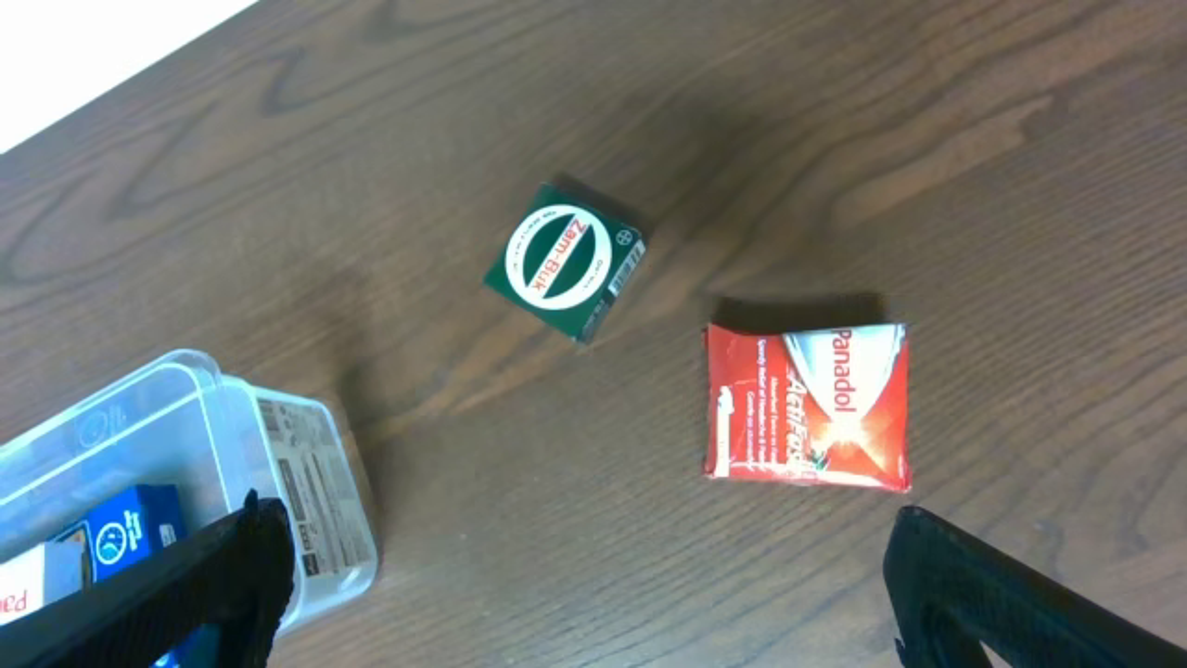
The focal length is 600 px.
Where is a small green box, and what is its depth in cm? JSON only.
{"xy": [562, 269], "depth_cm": 30.5}
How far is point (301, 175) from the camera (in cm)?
39.1
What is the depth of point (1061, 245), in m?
0.277
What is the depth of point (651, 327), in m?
0.314
